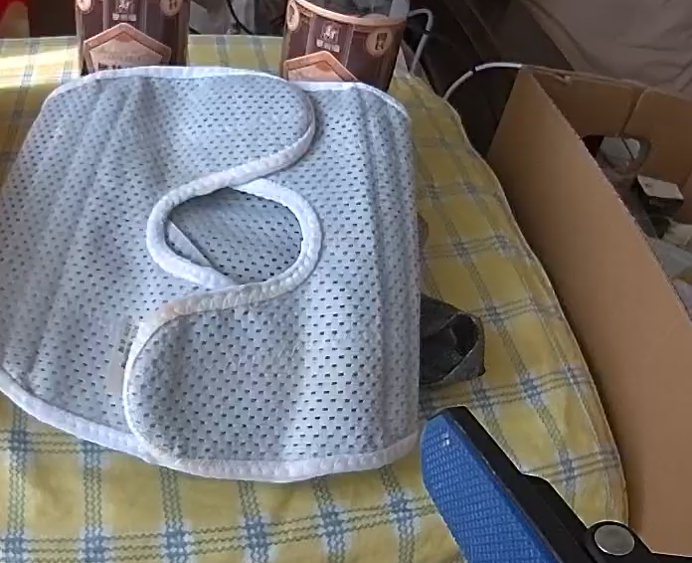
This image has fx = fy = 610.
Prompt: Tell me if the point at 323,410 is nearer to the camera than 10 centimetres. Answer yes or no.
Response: No.

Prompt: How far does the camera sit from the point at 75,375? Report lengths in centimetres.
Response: Roughly 20.0 centimetres.

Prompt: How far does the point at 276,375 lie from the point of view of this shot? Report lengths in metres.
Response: Maybe 0.210 metres.

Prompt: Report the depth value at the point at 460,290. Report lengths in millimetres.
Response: Roughly 332 millimetres from the viewpoint.

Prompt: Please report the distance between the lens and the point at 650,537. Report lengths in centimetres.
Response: 27.0 centimetres.

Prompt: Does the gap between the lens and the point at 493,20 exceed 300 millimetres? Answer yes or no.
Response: Yes.

